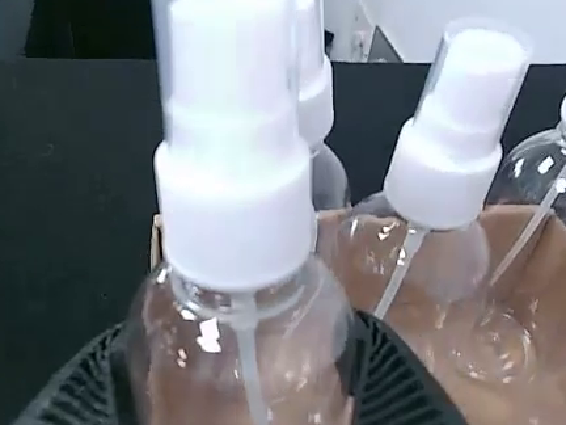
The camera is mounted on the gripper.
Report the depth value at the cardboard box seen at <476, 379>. 22.2 cm
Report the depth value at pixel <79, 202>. 27.5 cm
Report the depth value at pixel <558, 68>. 40.0 cm
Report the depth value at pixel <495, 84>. 12.1 cm
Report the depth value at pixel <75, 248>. 25.5 cm
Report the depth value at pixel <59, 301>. 23.5 cm
